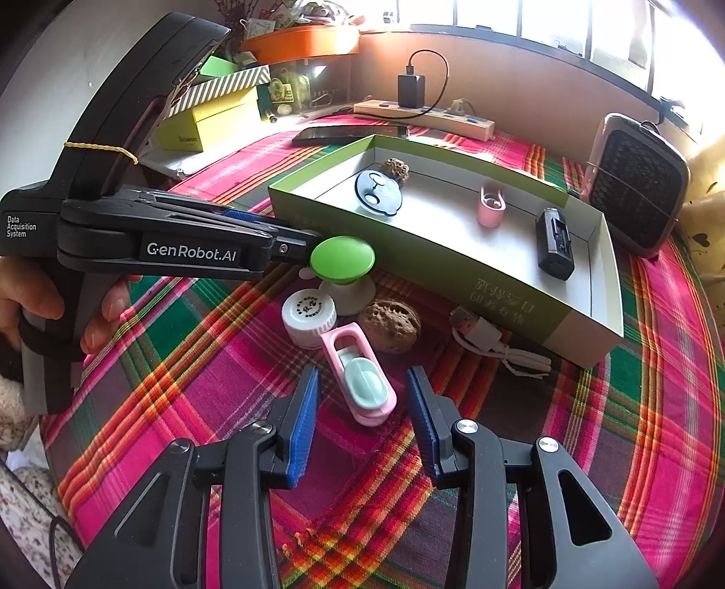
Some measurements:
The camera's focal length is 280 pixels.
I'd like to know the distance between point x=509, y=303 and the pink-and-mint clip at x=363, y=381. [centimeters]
That's roughly 8.3 cm.
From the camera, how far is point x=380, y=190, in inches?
Looks like 8.1 in.
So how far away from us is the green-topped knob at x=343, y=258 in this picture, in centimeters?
Roughly 13.9 cm from the viewpoint.
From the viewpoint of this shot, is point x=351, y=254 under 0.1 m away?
nope
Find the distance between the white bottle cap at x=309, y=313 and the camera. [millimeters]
Its depth is about 137 mm.
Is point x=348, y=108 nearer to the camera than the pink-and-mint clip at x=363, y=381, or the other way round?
Looks like the pink-and-mint clip at x=363, y=381.
